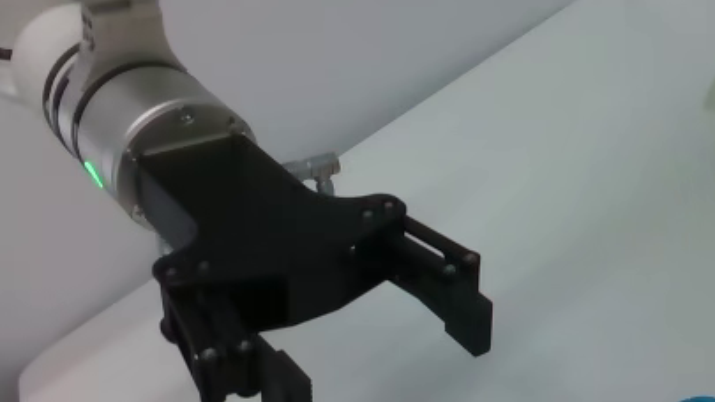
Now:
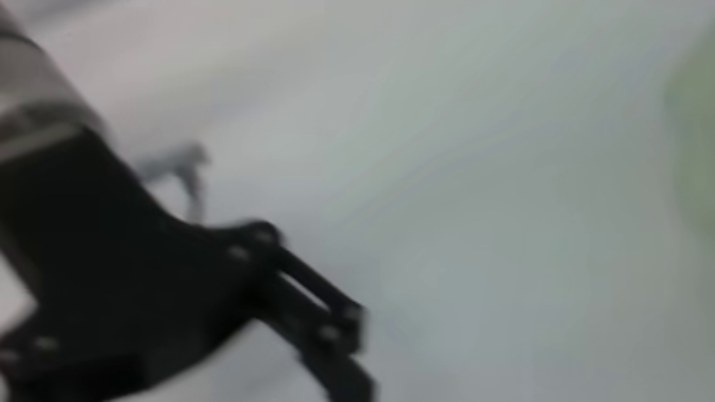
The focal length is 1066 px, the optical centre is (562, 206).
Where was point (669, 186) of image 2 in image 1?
out of view
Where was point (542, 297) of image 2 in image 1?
[639, 301]
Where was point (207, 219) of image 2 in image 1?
[341, 342]
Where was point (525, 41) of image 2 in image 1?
[591, 149]
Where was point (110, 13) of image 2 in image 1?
hidden
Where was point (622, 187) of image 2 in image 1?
[693, 211]
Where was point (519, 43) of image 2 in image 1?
[586, 151]
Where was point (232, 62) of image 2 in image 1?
hidden
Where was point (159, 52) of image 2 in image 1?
hidden
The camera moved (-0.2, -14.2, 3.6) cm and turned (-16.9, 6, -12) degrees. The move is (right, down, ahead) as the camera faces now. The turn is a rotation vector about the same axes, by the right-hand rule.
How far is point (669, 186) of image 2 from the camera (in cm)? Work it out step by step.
Match in image 1: out of view, so can't triangulate
Depth ≈ 49.9 cm
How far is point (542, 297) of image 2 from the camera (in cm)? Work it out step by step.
Match in image 1: (639, 301)
Lens distortion: small
Corrected for the turn = (639, 301) rotated by (16.9, -6, 12) degrees = (539, -12)
Shift in y = -12 - 297 = -309 px
Pixels from centre = -12 - 206 = -218 px
Depth = (focal length * move down - pixels from centre * move ahead) / shift = (1066 * (-14.2) - (-218) * 3.6) / (-309) = (-15137.2 - (-784.8)) / (-309) = -14352.4 / (-309) = 46.4 cm
